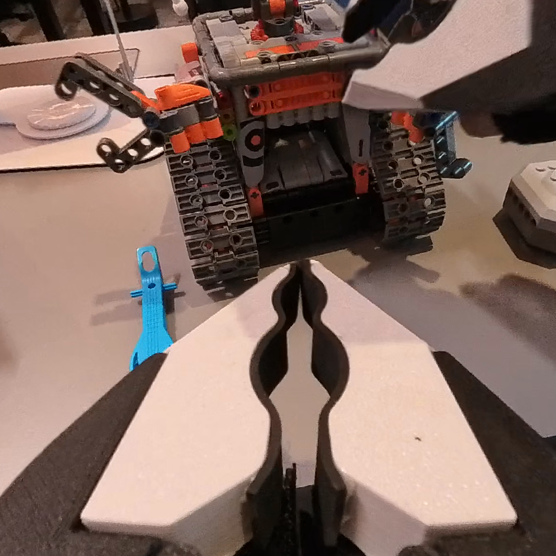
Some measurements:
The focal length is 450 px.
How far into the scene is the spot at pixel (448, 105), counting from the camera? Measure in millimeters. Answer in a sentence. The camera depth at the spot at pixel (448, 105) is 143 mm.
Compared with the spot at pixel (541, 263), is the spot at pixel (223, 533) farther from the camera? no
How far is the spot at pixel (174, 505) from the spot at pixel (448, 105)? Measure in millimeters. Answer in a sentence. A straight line from the spot at pixel (174, 505) to the spot at pixel (448, 105) would be 136 mm long.
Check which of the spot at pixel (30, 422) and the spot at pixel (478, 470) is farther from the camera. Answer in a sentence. Looking at the spot at pixel (30, 422) and the spot at pixel (478, 470), the one further back is the spot at pixel (30, 422).
